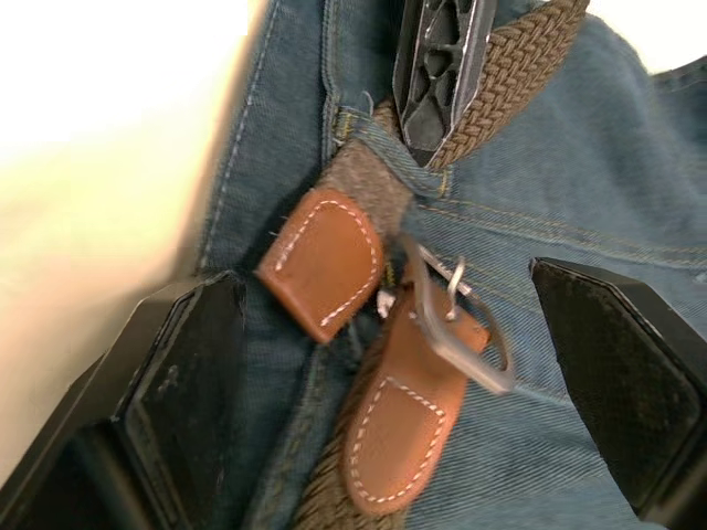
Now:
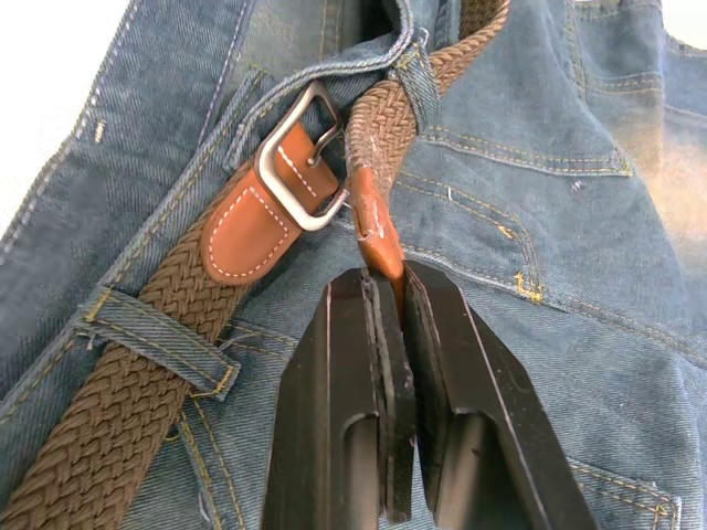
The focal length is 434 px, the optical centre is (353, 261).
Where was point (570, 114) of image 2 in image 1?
[686, 199]
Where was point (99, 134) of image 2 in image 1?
hidden
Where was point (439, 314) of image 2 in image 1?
on the gripper
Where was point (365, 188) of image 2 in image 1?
moved
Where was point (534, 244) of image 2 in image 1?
hidden
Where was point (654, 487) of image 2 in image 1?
out of view
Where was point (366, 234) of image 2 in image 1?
moved
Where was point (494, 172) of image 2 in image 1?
hidden
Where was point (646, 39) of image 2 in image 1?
out of view
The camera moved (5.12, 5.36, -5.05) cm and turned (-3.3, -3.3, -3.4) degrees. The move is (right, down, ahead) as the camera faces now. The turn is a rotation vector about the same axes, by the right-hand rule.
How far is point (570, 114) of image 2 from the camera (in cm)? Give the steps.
Same point in image 1: (686, 199)
Lens distortion: small
With the camera's turn undone = (686, 199) rotated by (3.3, 3.3, 3.4) degrees = (735, 191)
Parallax in x = 735 − 570 = 165 px
Pixels from centre = 735 − 353 = 382 px
Depth = (focal length × move right − pixels from centre × move ahead) / parallax = (434 × 5.12 − 382 × (-5.05)) / 165 = (2222.08 − (-1929.1)) / 165 = 4151.18 / 165 = 25.2 cm
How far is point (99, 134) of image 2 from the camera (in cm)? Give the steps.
Same point in image 1: hidden, so can't triangulate
Estimated depth ≈ 14.8 cm
